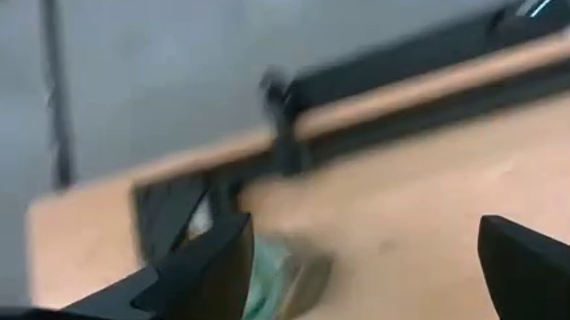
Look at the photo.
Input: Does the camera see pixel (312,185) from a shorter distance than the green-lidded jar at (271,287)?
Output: Nope.
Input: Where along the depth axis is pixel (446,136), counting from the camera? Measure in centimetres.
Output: 28.3 centimetres.
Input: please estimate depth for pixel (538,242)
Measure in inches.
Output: 3.2 inches.
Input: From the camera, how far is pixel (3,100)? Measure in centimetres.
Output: 166.2 centimetres.
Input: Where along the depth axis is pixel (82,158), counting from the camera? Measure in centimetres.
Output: 150.1 centimetres.
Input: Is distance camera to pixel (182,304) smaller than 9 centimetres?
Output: Yep.
